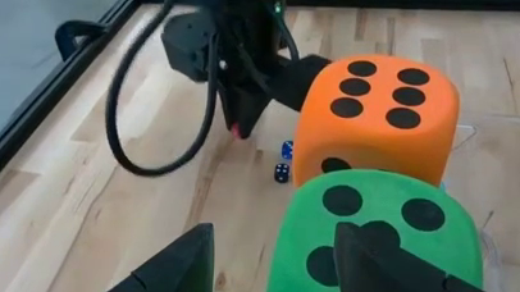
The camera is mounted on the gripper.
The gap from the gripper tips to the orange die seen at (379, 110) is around 5.2 in.
